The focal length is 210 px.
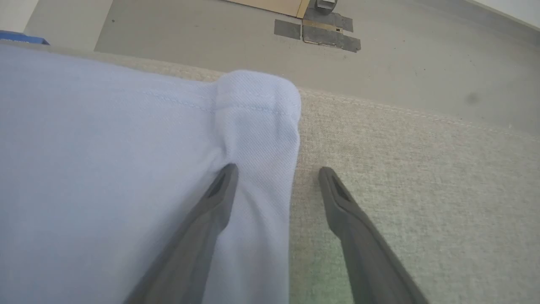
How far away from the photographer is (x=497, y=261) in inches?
4.36
